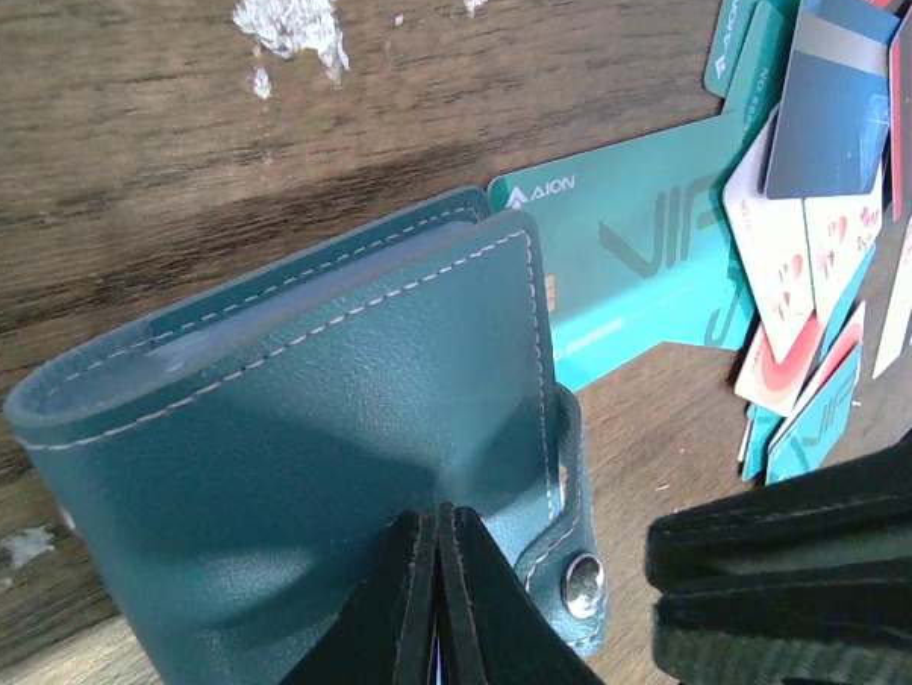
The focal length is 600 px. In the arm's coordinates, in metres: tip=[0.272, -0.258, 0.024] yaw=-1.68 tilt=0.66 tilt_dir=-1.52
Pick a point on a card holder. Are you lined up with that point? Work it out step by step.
Card holder: at (234, 446)
Spot straight below the gripper: (374, 488)
Error right in the image ~ -0.029 m
Error up in the image ~ 0.028 m
Image right, in the arm's axes = (cos(yaw), sin(yaw)) = (cos(-1.68), sin(-1.68)) = (-0.109, -0.994)
Image up, in the arm's axes = (-sin(yaw), cos(yaw)) = (0.994, -0.109)
Move = error right * image right + error up * image up = -0.029 * (-0.109, -0.994) + 0.028 * (0.994, -0.109) = (0.031, 0.026) m
Target = tip + move = (0.272, -0.258) + (0.031, 0.026) = (0.303, -0.232) m
Length of the move = sqrt(0.031**2 + 0.026**2) = 0.040 m
Lined up (within 0.02 m)? 0.040 >= 0.02, so no
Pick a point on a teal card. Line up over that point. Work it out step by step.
Teal card: at (644, 272)
Spot straight below the gripper: (374, 488)
Error right in the image ~ 0.076 m
Error up in the image ~ 0.029 m
Image right, in the arm's axes = (cos(yaw), sin(yaw)) = (cos(-1.68), sin(-1.68)) = (-0.109, -0.994)
Image up, in the arm's axes = (-sin(yaw), cos(yaw)) = (0.994, -0.109)
Move = error right * image right + error up * image up = 0.076 * (-0.109, -0.994) + 0.029 * (0.994, -0.109) = (0.021, -0.079) m
Target = tip + move = (0.272, -0.258) + (0.021, -0.079) = (0.293, -0.337) m
Length of the move = sqrt(0.021**2 + (-0.079)**2) = 0.082 m
Lined up before the move (within 0.02 m)? 0.082 >= 0.02, so no
